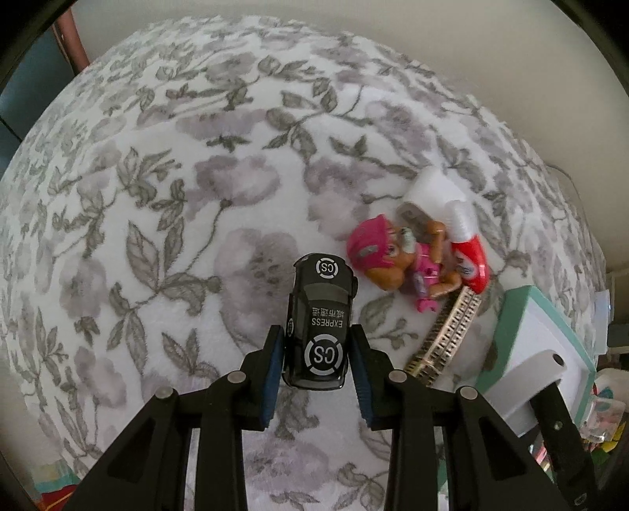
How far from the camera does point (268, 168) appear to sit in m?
0.168

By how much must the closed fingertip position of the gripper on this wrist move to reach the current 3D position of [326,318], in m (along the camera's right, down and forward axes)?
(0.006, -0.013, -0.022)

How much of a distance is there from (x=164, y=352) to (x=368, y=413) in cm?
13.5

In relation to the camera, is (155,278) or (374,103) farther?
(374,103)

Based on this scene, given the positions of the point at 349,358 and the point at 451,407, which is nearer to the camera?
the point at 451,407

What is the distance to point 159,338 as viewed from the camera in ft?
0.444

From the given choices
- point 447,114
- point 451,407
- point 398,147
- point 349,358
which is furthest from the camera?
point 447,114

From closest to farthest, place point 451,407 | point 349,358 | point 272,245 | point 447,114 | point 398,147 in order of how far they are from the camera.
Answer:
point 451,407, point 349,358, point 272,245, point 398,147, point 447,114

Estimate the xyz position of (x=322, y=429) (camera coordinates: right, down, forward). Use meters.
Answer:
(0.006, 0.106, 0.135)

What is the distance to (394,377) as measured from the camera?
2.97 inches

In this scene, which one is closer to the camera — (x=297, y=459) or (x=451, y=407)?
(x=451, y=407)

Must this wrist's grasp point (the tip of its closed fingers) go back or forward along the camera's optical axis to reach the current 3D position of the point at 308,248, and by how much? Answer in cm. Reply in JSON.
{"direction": "forward", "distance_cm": 2.8}

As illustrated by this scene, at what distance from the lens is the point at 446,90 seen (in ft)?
0.730

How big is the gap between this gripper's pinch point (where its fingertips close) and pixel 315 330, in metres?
0.026

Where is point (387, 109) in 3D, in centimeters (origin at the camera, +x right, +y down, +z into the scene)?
(7.5, -16.1, 19.5)

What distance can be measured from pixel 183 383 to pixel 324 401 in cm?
9.5

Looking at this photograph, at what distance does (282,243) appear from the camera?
158 millimetres

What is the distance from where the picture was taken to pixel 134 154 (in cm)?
15.8

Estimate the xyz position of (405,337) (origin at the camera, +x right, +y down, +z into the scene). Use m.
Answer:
(0.064, 0.046, 0.154)

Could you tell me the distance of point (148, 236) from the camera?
14.8 centimetres

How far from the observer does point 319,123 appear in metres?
0.176

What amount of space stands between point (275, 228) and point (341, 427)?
0.142 metres

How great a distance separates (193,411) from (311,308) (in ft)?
0.221

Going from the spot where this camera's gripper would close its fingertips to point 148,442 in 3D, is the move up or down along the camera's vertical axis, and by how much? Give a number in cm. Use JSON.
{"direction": "down", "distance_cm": 1.9}

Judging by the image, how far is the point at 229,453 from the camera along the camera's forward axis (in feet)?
0.151

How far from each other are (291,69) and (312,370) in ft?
0.942

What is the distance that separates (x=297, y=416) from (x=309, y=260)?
0.101 meters
